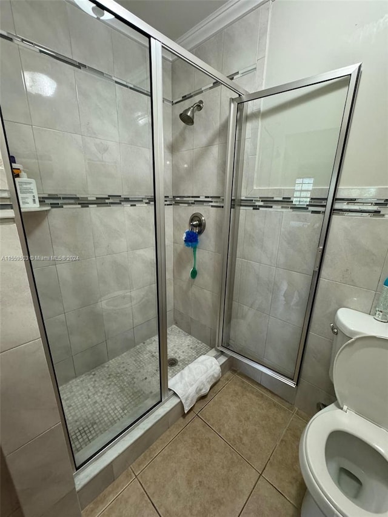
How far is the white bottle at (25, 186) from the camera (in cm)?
100.8
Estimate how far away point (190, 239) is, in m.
1.697
